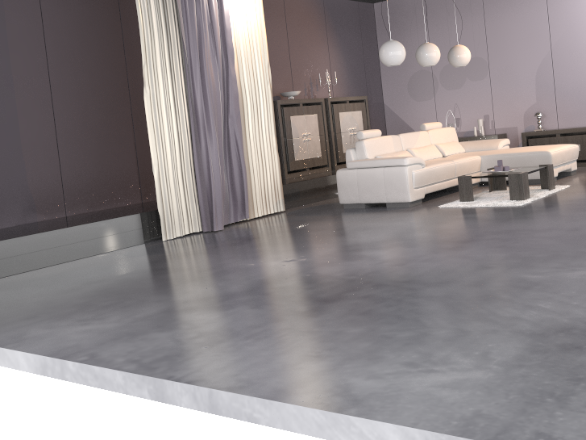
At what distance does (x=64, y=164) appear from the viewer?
295 inches

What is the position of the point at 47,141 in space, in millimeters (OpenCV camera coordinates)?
(-2514, -805, 7357)

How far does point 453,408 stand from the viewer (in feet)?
7.60

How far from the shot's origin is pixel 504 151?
8.76 m

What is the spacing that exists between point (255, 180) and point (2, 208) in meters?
2.65

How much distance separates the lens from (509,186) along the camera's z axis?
7.09m

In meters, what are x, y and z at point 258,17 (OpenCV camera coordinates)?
(-0.40, -2.33, 8.11)

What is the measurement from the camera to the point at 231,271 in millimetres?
5071

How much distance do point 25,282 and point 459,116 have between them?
7896 millimetres

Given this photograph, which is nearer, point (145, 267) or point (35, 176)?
point (145, 267)

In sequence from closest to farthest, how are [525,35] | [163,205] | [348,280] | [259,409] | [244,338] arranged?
1. [259,409]
2. [244,338]
3. [348,280]
4. [163,205]
5. [525,35]

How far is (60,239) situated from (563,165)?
5909mm

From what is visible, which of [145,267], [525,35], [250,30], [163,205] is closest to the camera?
[145,267]

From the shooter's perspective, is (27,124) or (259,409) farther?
(27,124)

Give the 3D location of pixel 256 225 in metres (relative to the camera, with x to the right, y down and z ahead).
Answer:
(-0.38, 0.06, 7.47)

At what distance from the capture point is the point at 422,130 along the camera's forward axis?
370 inches

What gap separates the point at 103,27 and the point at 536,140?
6.29 metres

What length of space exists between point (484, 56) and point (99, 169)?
639cm

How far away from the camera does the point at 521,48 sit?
1067 centimetres

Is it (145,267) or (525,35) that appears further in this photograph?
(525,35)

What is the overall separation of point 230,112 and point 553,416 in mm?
5861

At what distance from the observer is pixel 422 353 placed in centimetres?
288

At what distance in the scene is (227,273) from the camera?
5025mm
